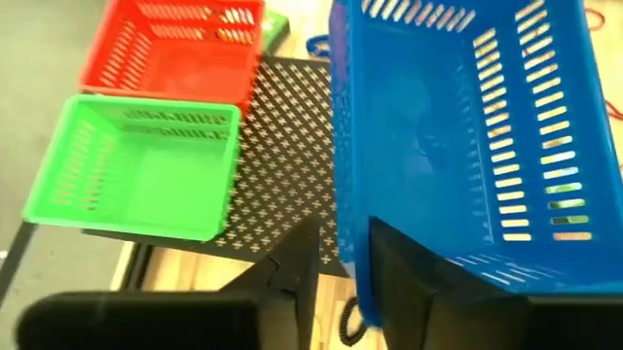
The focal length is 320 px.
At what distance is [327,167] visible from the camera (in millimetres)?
301

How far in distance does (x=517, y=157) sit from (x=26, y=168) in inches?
72.76

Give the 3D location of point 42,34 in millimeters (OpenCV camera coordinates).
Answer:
(-1394, -738, 1603)

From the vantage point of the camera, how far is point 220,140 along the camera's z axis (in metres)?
0.309

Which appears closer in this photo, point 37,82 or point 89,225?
point 89,225

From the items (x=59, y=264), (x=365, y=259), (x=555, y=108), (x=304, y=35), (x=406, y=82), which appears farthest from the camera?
(x=59, y=264)

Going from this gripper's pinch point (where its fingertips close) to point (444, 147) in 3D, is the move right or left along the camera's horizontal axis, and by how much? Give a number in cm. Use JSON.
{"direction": "right", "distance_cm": 6.5}

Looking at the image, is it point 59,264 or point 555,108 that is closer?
point 555,108

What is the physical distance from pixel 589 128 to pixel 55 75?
2015mm

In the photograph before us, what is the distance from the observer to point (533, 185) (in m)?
0.160

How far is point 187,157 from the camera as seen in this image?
0.311m

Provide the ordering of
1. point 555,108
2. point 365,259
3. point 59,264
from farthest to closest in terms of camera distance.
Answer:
point 59,264
point 555,108
point 365,259

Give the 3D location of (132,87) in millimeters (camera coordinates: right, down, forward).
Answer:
(-189, -95, 326)

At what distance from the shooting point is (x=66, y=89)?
149.6cm

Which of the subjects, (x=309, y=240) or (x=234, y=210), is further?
(x=234, y=210)

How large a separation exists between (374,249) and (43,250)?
1.596 metres

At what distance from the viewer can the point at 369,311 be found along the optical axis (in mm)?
94

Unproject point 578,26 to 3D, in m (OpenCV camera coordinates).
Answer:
(0.123, -0.070, 0.145)

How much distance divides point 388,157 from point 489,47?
98 millimetres

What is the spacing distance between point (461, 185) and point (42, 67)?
6.721ft

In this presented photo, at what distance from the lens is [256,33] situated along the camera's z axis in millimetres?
281

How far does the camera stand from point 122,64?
312 millimetres

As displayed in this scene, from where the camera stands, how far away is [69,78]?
4.971 feet

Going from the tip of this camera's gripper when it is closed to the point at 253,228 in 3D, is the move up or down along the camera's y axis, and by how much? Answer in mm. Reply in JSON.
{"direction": "down", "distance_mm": 27}

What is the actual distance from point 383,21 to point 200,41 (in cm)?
23.7

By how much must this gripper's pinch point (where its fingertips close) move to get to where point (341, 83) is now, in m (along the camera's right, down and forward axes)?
(0.001, -0.059, 0.022)

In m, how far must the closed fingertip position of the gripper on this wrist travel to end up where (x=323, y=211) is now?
0.179
